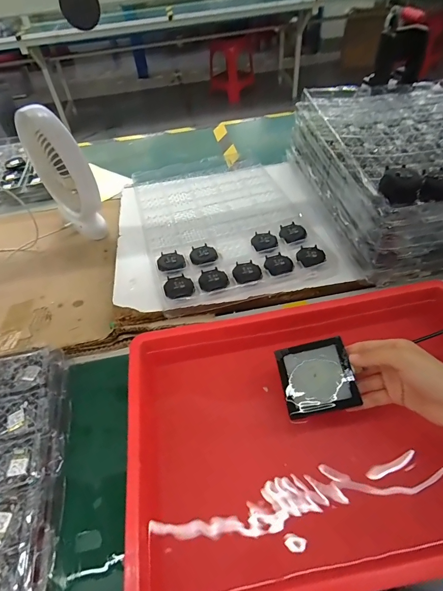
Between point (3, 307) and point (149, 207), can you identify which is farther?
point (149, 207)

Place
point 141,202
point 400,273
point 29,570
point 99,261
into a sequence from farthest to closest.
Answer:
point 141,202
point 99,261
point 400,273
point 29,570

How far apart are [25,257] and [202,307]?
0.401 m

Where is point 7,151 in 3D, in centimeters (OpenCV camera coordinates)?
(-60.4, -40.6, 94.5)

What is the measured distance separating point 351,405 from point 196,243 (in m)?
0.392

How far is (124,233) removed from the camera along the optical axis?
66.3 cm

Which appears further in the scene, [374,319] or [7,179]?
[7,179]

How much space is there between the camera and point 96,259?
661mm

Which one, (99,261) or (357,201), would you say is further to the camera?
(99,261)

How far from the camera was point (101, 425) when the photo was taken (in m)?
0.460

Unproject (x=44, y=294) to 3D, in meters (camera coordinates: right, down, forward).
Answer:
(-0.318, -0.001, 0.603)

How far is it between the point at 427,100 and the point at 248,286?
1.964 feet

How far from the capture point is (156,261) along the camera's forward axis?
59.3 cm

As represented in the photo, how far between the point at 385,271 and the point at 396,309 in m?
0.069

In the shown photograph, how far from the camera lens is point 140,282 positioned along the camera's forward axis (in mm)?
573

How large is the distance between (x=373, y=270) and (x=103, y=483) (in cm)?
47.1

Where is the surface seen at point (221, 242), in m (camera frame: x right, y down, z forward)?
(0.000, -0.100, 0.630)

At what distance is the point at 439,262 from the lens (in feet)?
1.738

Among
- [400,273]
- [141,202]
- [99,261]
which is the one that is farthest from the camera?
[141,202]

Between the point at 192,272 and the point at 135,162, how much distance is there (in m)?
0.645

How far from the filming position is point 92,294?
0.596 metres

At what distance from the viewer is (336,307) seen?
461 mm

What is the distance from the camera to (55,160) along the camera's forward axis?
1.897ft
